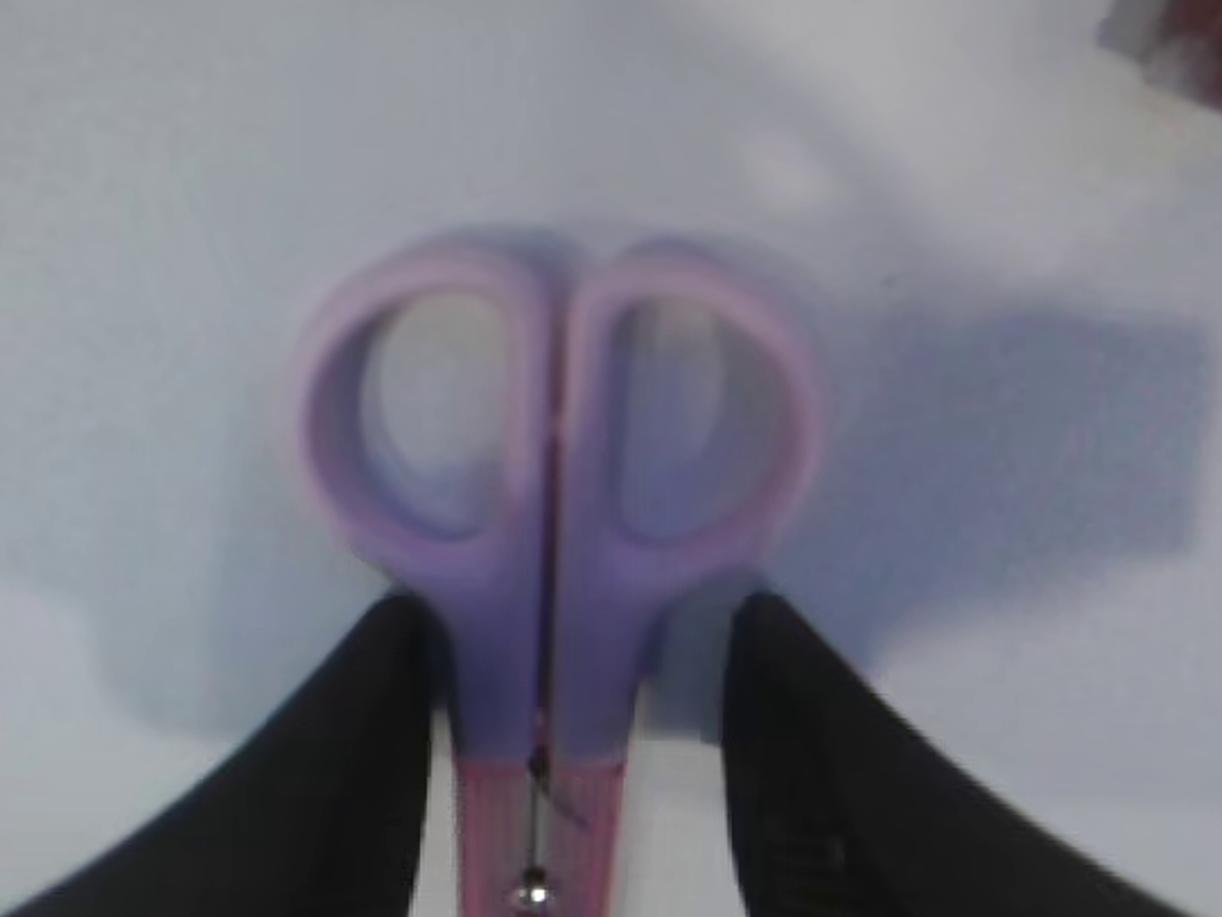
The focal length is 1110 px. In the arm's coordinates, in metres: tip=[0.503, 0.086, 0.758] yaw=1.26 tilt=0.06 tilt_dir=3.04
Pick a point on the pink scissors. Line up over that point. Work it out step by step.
Pink scissors: pixel (547, 597)
Where the gripper would land: (577, 672)
Error right in the image ≈ -0.003 m
Error up in the image ≈ 0.013 m
Image right, in the arm's axes = (cos(yaw), sin(yaw)) = (cos(1.26), sin(1.26)) = (0.306, 0.952)
Image up, in the arm's axes = (-sin(yaw), cos(yaw)) = (-0.952, 0.306)
Move = error right × image right + error up × image up = -0.003 × (0.306, 0.952) + 0.013 × (-0.952, 0.306) = (-0.013, 0.001) m
Target = tip + move = (0.503, 0.086) + (-0.013, 0.001) = (0.490, 0.087) m
Distance to move = √((-0.013)² + 0.001²) = 0.013 m
Lined up already (within 0.02 m)? 0.013 < 0.02, so yes
